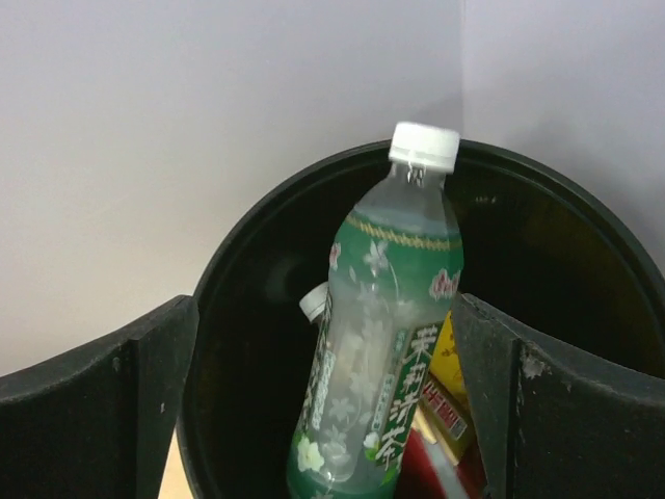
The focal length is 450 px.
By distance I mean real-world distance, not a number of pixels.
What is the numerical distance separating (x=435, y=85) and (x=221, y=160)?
0.180m

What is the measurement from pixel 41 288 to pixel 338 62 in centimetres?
33.3

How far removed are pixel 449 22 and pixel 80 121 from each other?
0.836 ft

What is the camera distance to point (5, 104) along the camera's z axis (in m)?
0.250

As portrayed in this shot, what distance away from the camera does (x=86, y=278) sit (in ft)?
1.369

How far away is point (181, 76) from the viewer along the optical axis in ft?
0.904

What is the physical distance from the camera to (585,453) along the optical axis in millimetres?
72

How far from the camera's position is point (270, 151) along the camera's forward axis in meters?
0.361

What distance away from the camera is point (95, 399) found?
3.28 inches

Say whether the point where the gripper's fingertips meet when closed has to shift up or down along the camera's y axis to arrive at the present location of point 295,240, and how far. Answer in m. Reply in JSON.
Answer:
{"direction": "up", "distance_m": 0.023}

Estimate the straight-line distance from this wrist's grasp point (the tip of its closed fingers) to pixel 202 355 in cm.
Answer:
12.7

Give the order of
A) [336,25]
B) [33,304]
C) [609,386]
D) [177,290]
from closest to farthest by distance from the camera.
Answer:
[609,386], [336,25], [33,304], [177,290]

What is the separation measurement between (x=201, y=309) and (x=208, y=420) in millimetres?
60

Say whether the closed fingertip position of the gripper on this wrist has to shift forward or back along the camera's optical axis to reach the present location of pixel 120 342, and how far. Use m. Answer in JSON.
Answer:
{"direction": "back", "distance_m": 0.049}

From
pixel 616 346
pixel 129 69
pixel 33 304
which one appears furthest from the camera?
pixel 33 304

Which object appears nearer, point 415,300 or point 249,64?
point 415,300

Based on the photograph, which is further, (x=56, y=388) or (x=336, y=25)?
(x=336, y=25)

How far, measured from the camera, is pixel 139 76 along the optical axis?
0.265m

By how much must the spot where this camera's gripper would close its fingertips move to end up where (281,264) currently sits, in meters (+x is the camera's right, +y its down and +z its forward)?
(-0.031, -0.008, 0.144)

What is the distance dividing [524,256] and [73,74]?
288 mm

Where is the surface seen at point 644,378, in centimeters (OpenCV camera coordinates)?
(5.5, 2.3, 7.9)

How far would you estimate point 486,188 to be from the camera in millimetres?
253

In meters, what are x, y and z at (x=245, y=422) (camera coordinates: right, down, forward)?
(-0.051, 0.102, 0.263)

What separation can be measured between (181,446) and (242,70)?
0.224 m

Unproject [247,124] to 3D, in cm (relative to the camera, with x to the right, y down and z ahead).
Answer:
(-6.2, -9.2, 32.9)

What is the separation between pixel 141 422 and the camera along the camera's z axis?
0.103m

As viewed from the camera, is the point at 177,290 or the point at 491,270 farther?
the point at 177,290
